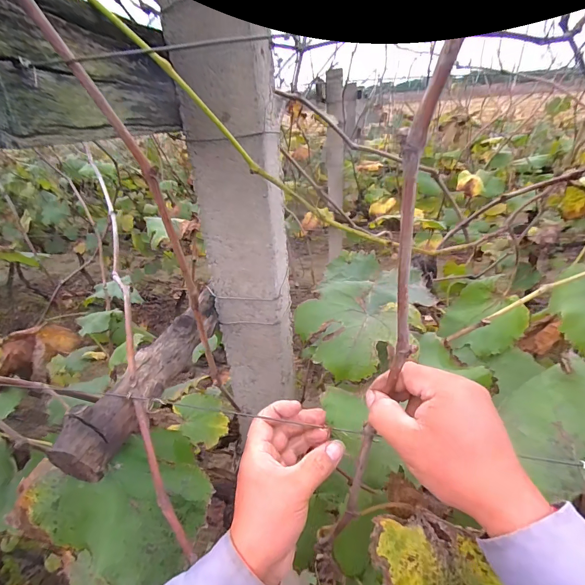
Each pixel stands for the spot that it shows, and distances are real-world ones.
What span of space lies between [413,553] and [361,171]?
182.3cm

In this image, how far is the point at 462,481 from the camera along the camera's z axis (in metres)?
0.24

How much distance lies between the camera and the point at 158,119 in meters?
0.36

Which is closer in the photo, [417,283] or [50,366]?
[417,283]

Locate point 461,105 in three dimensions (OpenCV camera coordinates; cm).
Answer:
(81.0, -90.4, 185.1)

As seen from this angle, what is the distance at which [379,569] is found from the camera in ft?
0.98

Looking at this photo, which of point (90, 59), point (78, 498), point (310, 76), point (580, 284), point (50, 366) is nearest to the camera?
point (90, 59)

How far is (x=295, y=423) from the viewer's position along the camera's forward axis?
1.184 ft

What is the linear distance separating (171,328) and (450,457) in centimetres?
34.7

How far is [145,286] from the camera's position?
8.700 ft

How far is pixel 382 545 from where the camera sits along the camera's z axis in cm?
30.4

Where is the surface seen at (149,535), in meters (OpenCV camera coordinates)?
(-0.151, 0.254, 0.338)

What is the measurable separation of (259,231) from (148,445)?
28.9 centimetres

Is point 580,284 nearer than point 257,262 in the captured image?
No

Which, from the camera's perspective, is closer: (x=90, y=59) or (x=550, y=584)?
(x=550, y=584)

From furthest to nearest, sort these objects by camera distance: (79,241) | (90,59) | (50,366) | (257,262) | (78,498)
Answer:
(79,241) → (50,366) → (257,262) → (78,498) → (90,59)

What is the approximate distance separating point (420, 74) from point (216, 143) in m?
1.90

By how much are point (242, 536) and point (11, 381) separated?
1.169ft

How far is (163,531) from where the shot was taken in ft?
1.13

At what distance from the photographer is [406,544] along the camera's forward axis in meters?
0.31

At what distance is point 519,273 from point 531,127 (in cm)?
70.9

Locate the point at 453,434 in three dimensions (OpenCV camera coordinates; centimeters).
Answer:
(11.2, 10.2, 25.0)

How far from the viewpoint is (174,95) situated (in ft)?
1.25
